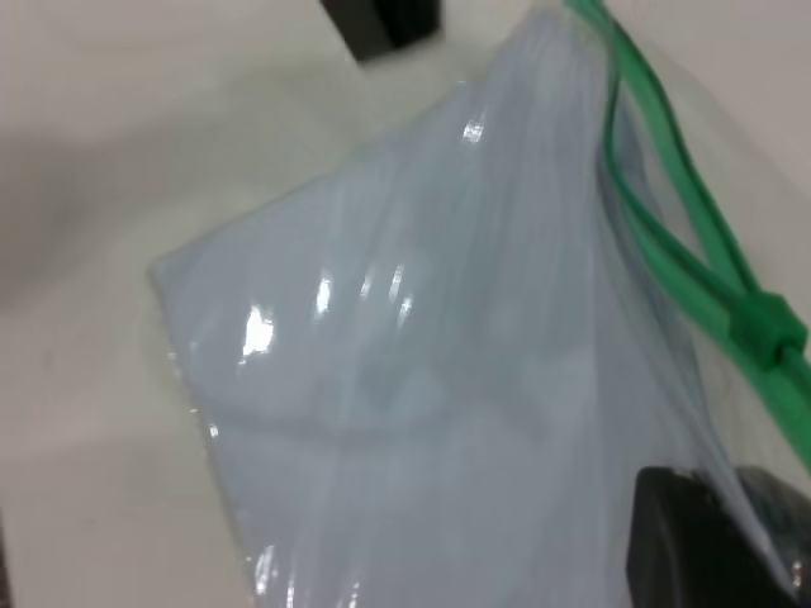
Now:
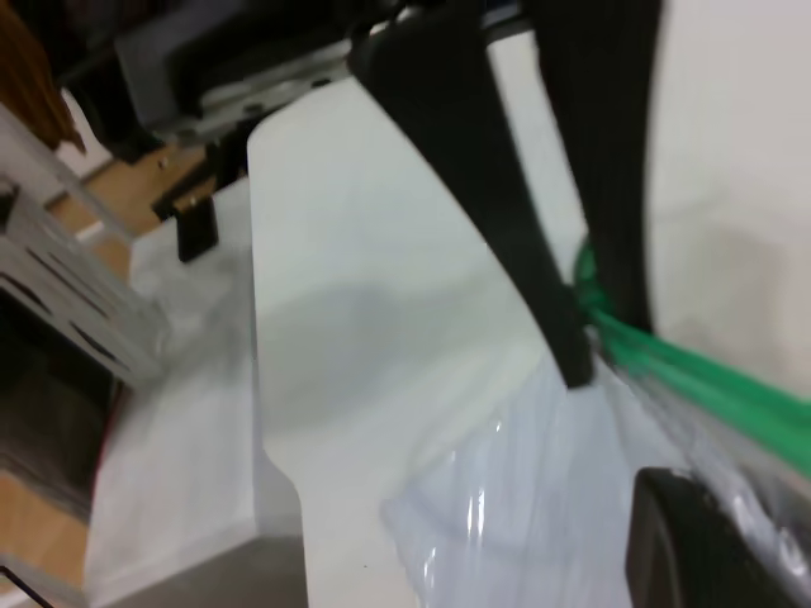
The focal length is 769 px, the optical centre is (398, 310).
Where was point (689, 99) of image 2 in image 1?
out of view
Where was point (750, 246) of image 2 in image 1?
[567, 148]
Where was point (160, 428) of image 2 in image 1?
out of view
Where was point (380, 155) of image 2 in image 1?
out of view
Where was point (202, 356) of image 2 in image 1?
out of view
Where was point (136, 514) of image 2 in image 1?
out of view
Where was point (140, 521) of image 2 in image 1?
out of view
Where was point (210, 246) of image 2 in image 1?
out of view
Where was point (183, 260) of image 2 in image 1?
out of view
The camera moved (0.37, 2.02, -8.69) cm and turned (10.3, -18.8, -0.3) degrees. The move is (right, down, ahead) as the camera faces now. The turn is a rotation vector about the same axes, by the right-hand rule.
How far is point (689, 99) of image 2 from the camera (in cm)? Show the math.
In image 1: out of view, so can't triangulate
Estimated depth ~ 47.0 cm
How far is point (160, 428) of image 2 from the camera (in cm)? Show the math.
In image 1: out of view, so can't triangulate
Estimated depth ~ 111.4 cm
